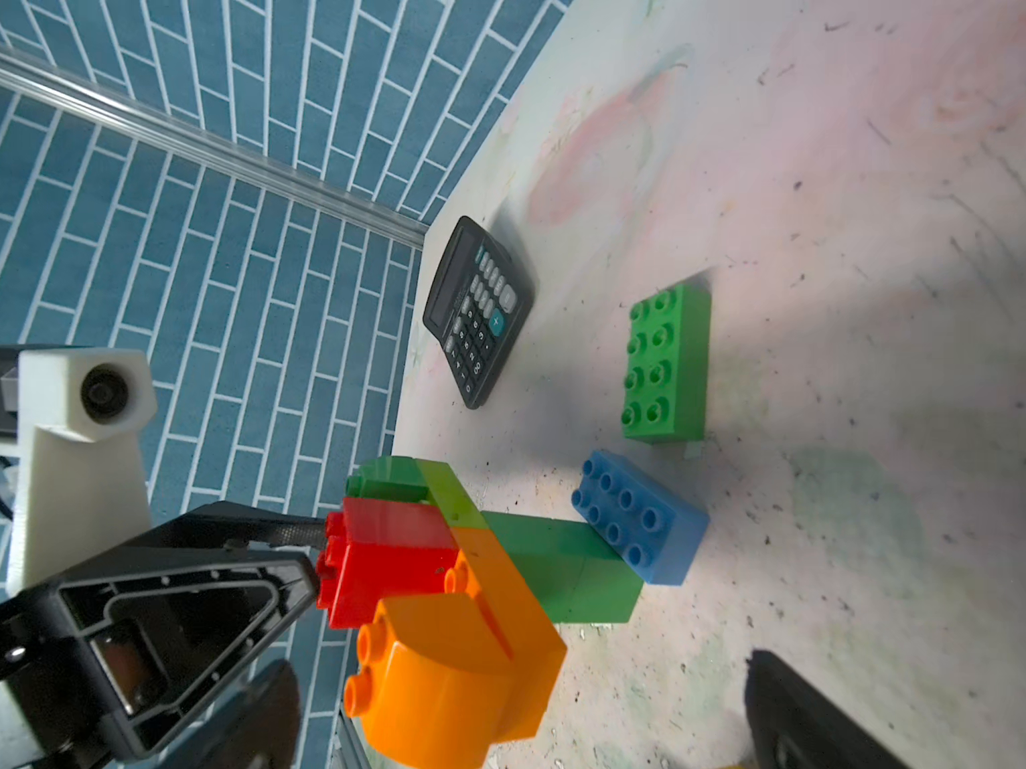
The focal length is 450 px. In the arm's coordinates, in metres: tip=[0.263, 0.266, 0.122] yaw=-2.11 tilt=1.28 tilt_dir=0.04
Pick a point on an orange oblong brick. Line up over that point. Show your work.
Orange oblong brick: pixel (430, 690)
Going straight down, the gripper lands at: (827, 673)
Offset right in the image ≈ -0.029 m
Offset up in the image ≈ -0.004 m
Image right, in the arm's axes = (cos(yaw), sin(yaw)) = (cos(-2.11), sin(-2.11)) = (-0.513, -0.858)
Image up, in the arm's axes = (-sin(yaw), cos(yaw)) = (0.858, -0.513)
Move = offset right × image right + offset up × image up = -0.029 × (-0.513, -0.858) + (-0.004) × (0.858, -0.513) = (0.011, 0.027) m
Target = tip + move = (0.263, 0.266) + (0.011, 0.027) = (0.274, 0.293) m
Length of the move = √(0.011² + 0.027²) = 0.029 m
Lined up before moving (within 0.02 m)? 0.029 ≥ 0.02, so no
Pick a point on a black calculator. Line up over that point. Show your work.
Black calculator: pixel (483, 294)
Going straight down, the gripper lands at: (827, 673)
Offset right in the image ≈ -0.204 m
Offset up in the image ≈ 0.284 m
Image right, in the arm's axes = (cos(yaw), sin(yaw)) = (cos(-2.11), sin(-2.11)) = (-0.513, -0.858)
Image up, in the arm's axes = (-sin(yaw), cos(yaw)) = (0.858, -0.513)
Move = offset right × image right + offset up × image up = -0.204 × (-0.513, -0.858) + 0.284 × (0.858, -0.513) = (0.348, 0.029) m
Target = tip + move = (0.263, 0.266) + (0.348, 0.029) = (0.611, 0.295) m
Length of the move = √(0.348² + 0.029²) = 0.349 m
Lined up before moving (within 0.02 m)? 0.349 ≥ 0.02, so no
